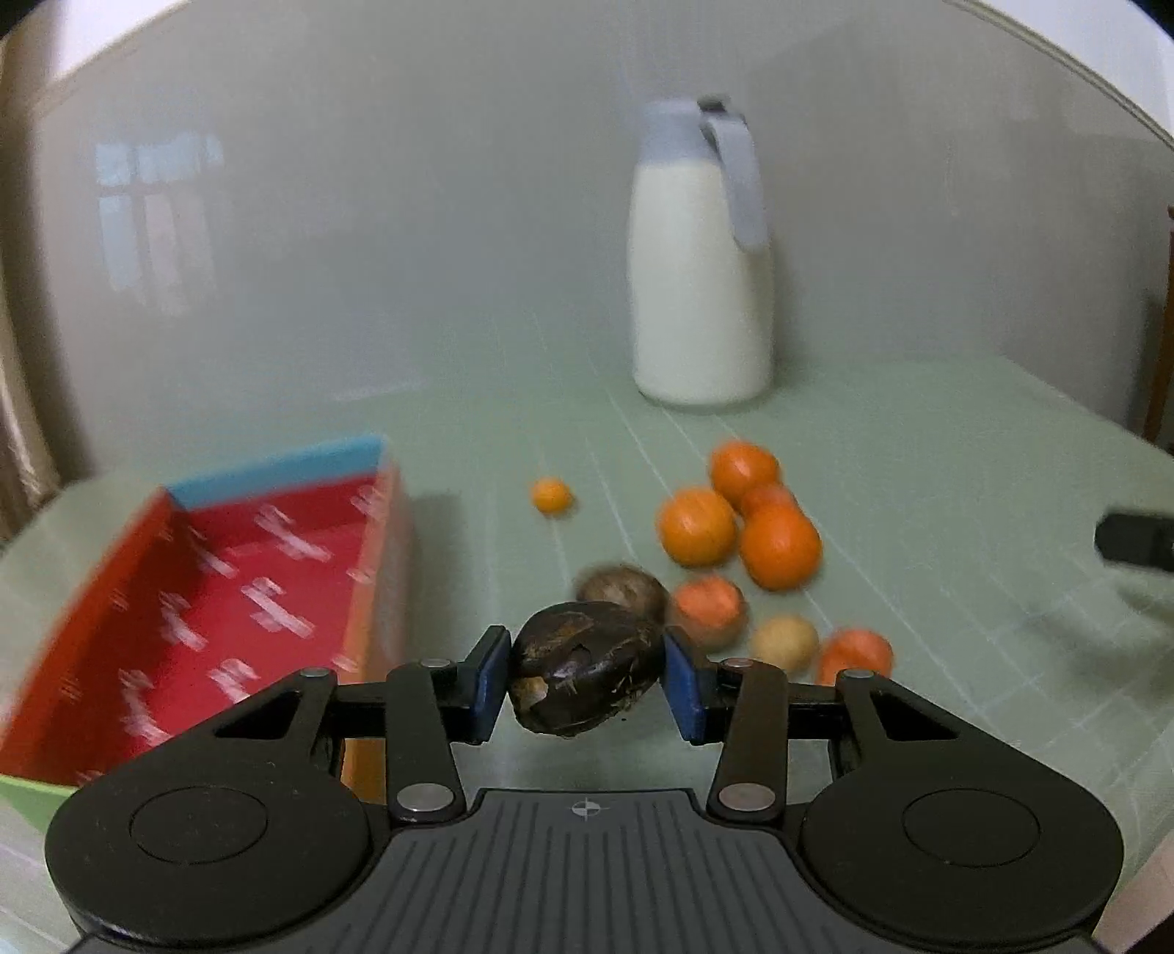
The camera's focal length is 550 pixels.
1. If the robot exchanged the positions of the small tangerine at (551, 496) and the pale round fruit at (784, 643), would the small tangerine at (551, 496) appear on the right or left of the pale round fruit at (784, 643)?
right
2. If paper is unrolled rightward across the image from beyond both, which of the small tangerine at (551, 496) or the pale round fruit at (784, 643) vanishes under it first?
the small tangerine
